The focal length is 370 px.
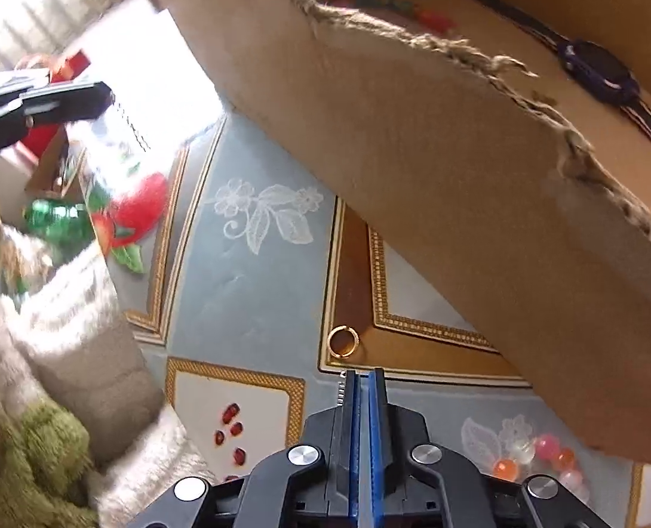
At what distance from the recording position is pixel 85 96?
129mm

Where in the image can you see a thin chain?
(126, 119)

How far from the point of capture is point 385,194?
4.27 inches

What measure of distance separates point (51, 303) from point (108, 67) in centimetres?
22.8

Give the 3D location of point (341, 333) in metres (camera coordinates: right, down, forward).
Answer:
(0.006, 0.027, 0.143)

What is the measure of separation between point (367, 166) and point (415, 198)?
0.020m

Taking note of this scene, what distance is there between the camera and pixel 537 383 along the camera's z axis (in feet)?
0.357

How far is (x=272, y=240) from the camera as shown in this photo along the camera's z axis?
16.5cm

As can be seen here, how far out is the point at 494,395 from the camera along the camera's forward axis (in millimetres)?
122

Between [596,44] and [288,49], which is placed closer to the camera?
[288,49]

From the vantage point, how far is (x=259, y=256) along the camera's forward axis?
0.535 feet

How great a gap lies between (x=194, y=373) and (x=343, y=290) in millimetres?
76

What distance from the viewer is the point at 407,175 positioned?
8.4 cm

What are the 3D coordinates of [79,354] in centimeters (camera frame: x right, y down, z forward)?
(-16.0, 5.3, 19.2)

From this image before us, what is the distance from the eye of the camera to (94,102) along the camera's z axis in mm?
132

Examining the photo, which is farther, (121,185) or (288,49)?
(121,185)

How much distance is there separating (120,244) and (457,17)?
25.7 centimetres

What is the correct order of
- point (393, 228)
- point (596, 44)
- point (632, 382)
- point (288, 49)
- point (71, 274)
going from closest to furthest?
point (632, 382) < point (288, 49) < point (393, 228) < point (596, 44) < point (71, 274)
